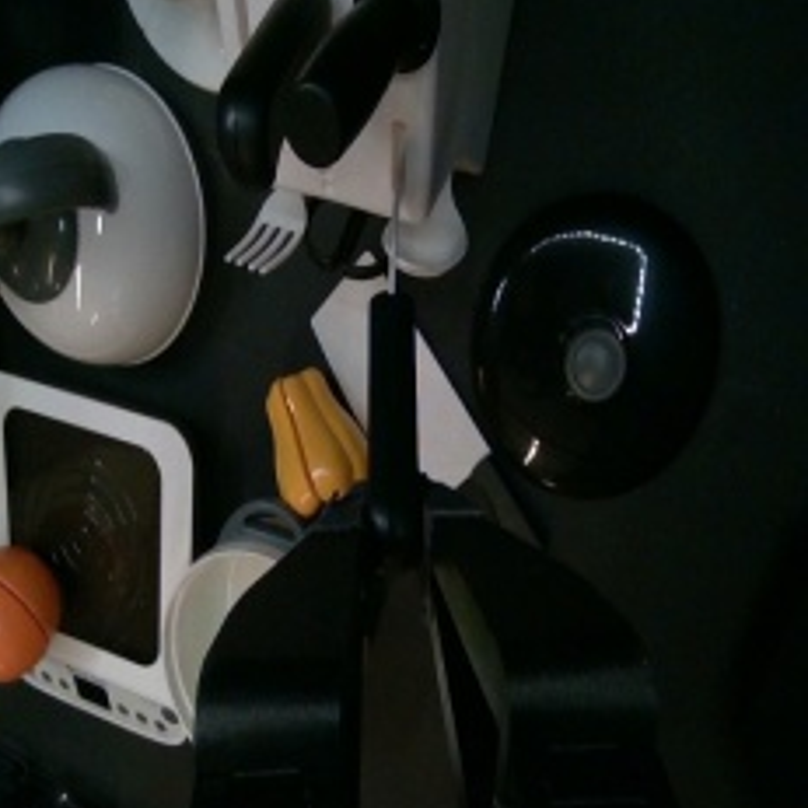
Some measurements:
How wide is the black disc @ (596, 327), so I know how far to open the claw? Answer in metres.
Approximately 0.108 m

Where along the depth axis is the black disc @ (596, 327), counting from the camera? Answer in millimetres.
Approximately 245 mm

